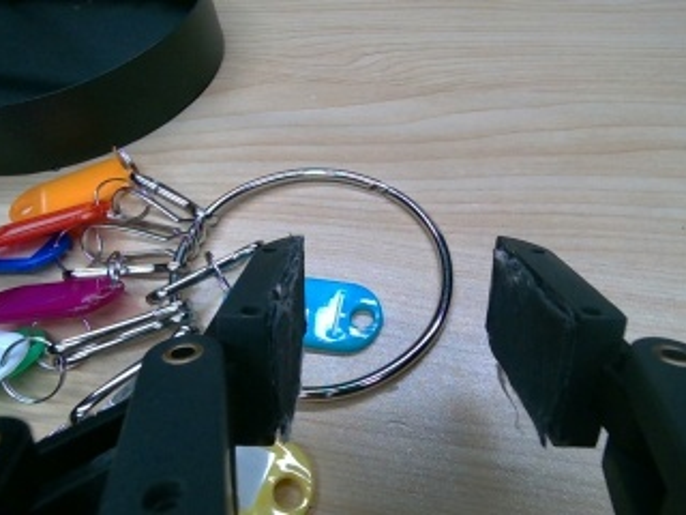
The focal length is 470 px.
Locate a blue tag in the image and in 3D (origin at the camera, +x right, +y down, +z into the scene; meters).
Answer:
(339, 314), at (-0.001, 0.016, 0.134)

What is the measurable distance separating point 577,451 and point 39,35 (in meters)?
0.313

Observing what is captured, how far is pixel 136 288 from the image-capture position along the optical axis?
15.1cm

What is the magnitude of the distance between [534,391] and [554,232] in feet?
0.278

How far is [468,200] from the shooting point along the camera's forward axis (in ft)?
0.530

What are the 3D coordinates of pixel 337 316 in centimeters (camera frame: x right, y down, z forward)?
(-0.1, 1.7, 13.4)

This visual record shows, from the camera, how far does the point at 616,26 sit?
221 millimetres

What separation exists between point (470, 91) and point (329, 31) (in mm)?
87

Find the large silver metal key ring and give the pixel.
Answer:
(410, 215)

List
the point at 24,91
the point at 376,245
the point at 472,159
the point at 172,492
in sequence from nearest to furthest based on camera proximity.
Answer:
the point at 172,492 → the point at 376,245 → the point at 472,159 → the point at 24,91

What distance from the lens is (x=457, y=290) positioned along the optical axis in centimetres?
14.0

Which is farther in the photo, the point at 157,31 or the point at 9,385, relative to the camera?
the point at 157,31

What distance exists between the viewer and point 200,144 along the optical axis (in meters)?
0.192

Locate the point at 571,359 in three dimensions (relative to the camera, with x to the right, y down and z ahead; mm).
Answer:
(35, 15, 69)

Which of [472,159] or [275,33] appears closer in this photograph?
[472,159]

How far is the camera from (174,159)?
18.8 cm

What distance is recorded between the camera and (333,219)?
0.162m

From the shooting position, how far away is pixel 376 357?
13.0 cm

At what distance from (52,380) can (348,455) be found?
0.285ft
